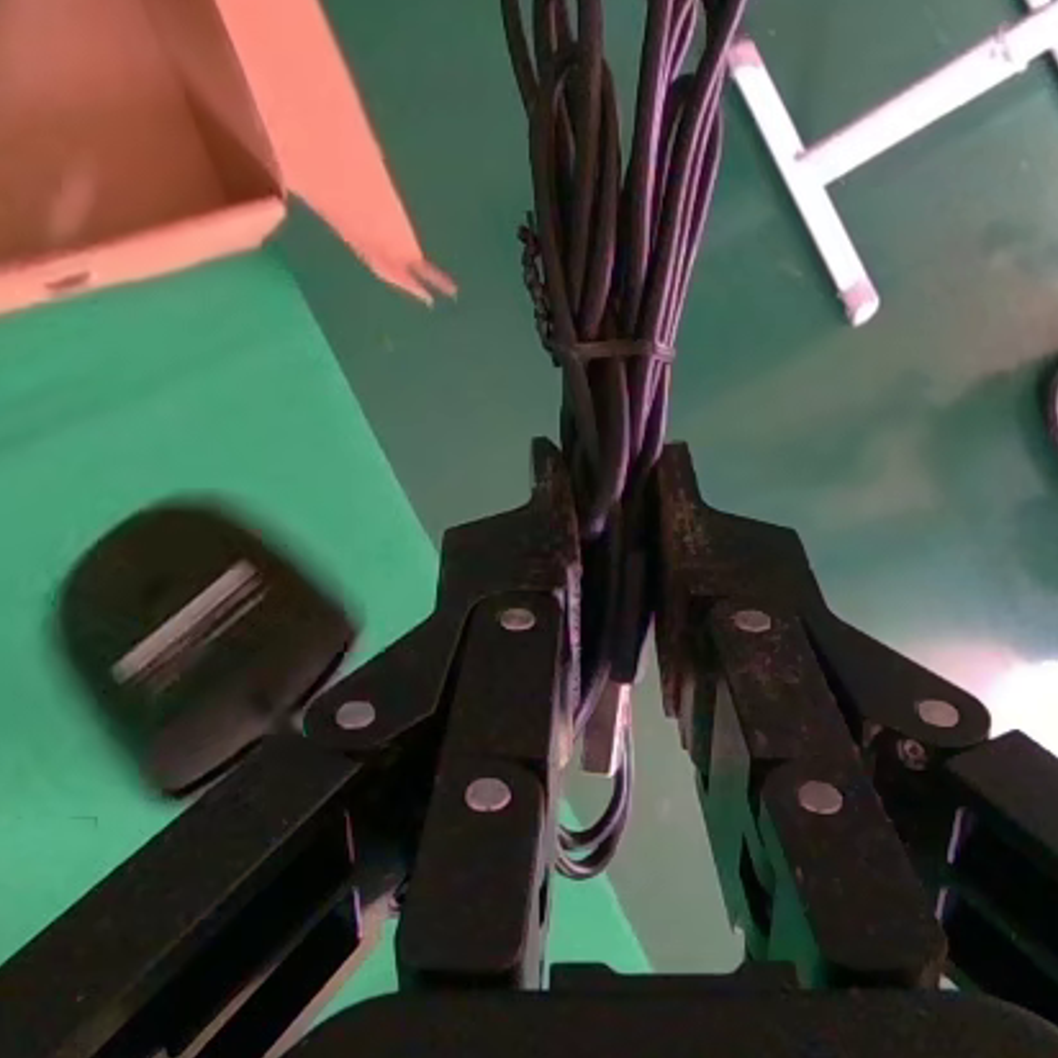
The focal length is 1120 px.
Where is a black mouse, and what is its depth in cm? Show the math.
Pixel: (206, 638)
Endpoints: (98, 705), (284, 556)
Size in the image = sqrt((284 - 98)^2 + (705 - 556)^2) = 238 px
Physical size ≈ 9.3 cm
Distance = focal length * physical size / size in the image = 1120 * 9.3 / 238 = 43.8 cm
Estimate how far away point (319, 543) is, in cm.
48.7
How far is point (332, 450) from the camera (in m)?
0.50
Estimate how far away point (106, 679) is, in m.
0.43
